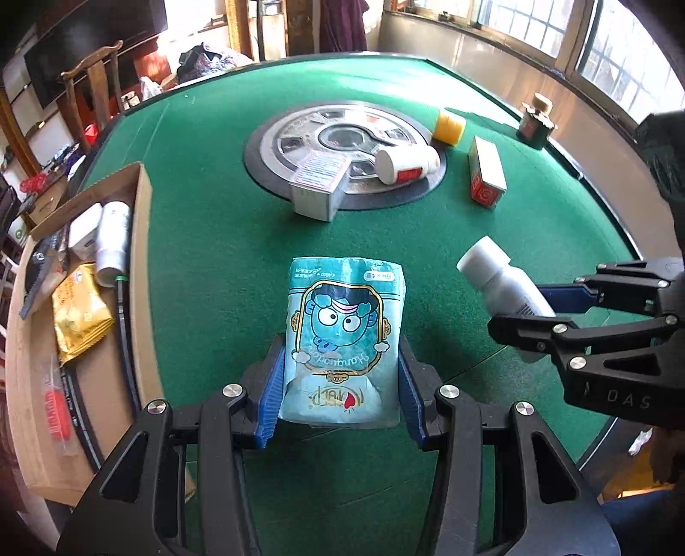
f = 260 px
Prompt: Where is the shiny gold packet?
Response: The gold packet is in the open cardboard box on the left.

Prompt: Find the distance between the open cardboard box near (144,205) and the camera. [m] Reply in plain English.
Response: The distance between the lens and the open cardboard box near (144,205) is 0.192 meters.

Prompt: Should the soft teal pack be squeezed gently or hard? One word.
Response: Gently

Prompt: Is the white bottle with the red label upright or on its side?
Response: On its side

